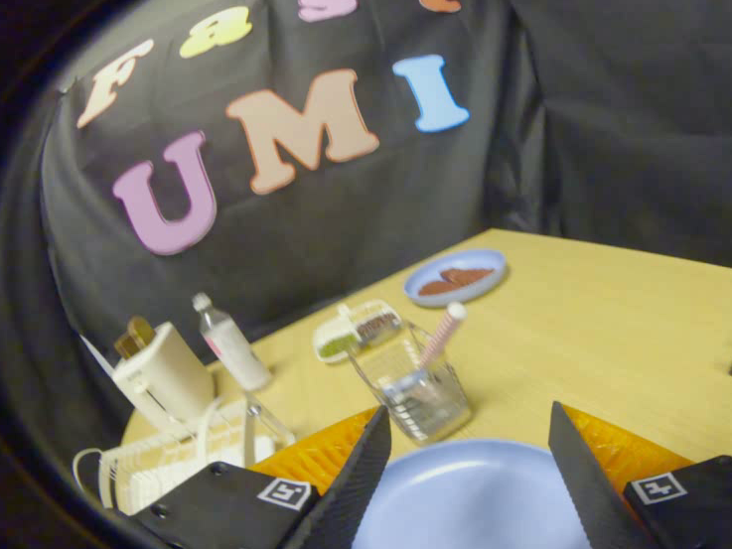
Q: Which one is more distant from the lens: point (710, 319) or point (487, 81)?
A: Of point (710, 319) and point (487, 81), the more remote from the camera is point (487, 81).
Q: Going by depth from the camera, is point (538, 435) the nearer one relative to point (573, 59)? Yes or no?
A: Yes.
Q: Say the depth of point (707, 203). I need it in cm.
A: Point (707, 203) sits 46.4 centimetres from the camera.
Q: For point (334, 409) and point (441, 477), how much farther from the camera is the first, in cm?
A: With point (441, 477) set to zero depth, point (334, 409) sits at 16.8 centimetres.
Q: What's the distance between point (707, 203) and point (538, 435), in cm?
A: As the crow flies, point (707, 203) to point (538, 435) is 84.5 centimetres.
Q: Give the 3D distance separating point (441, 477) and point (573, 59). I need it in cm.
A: The straight-line distance between point (441, 477) and point (573, 59) is 121.4 centimetres.
